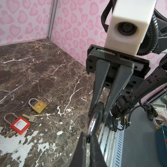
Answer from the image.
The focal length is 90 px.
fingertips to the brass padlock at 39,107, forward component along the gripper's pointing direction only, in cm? 25.2 cm.
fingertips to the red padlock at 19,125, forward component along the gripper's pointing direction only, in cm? 17.0 cm.
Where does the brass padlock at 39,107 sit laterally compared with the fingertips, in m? Roughly 0.197 m left.
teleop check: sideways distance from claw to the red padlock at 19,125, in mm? Just about 228 mm left.
